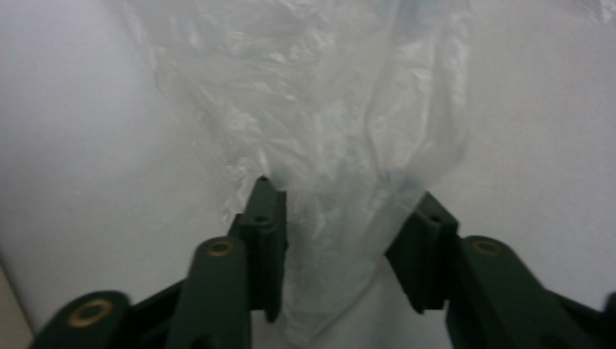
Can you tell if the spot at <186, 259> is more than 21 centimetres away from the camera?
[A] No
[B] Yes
[A]
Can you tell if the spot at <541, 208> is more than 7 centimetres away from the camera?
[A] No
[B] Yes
[B]
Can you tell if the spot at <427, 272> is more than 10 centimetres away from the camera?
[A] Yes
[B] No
[B]
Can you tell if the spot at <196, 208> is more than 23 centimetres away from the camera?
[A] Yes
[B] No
[B]
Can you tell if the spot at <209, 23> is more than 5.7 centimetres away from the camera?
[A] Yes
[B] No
[A]
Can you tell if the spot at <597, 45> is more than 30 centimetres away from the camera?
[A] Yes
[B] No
[B]
